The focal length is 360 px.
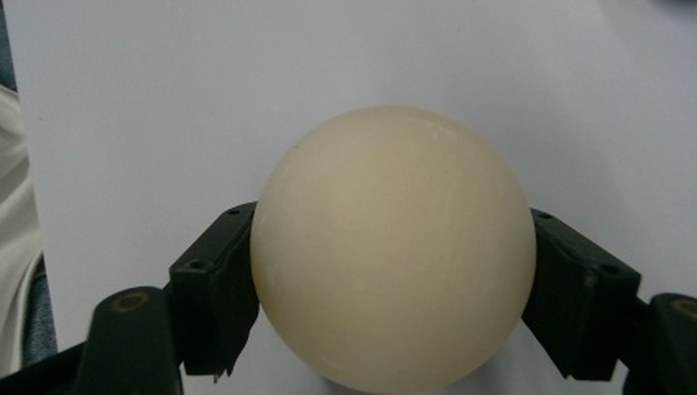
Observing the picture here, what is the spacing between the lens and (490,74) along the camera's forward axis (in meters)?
0.13

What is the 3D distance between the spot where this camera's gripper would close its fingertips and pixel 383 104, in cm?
4.4

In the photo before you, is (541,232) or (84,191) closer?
(541,232)

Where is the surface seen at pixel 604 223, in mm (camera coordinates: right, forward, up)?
(85, 118, -9)

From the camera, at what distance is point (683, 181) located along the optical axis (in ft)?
0.39

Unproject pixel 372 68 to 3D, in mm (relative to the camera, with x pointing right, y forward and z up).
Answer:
(9, 134, 48)

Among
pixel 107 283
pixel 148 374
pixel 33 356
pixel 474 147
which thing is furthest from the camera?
pixel 33 356

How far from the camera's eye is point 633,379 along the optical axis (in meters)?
0.06

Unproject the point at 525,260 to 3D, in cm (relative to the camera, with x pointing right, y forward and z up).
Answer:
(3.8, 7.5, -1.3)

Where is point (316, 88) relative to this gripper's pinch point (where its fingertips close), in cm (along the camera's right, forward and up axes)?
(-2.1, 2.1, 4.7)

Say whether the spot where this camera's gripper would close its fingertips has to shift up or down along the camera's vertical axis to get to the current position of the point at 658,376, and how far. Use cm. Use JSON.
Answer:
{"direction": "down", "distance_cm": 2.2}

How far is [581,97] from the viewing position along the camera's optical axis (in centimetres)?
12.7

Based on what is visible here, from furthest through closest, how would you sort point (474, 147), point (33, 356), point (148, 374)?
1. point (33, 356)
2. point (474, 147)
3. point (148, 374)

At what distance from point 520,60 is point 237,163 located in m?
0.11

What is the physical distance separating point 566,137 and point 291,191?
0.10 metres

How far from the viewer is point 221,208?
0.13 meters

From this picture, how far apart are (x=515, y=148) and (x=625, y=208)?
40mm

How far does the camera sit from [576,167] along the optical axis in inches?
4.82

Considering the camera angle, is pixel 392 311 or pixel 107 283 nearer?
pixel 392 311

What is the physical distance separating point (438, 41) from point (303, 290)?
10.9 cm

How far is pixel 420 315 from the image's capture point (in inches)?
2.58

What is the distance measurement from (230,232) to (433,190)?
43 mm

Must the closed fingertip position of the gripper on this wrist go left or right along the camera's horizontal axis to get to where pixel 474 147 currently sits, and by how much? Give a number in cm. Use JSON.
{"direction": "right", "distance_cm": 1.8}

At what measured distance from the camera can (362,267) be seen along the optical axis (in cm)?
6.7

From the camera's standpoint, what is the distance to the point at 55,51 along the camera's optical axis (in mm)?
142

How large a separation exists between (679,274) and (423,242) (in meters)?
0.10
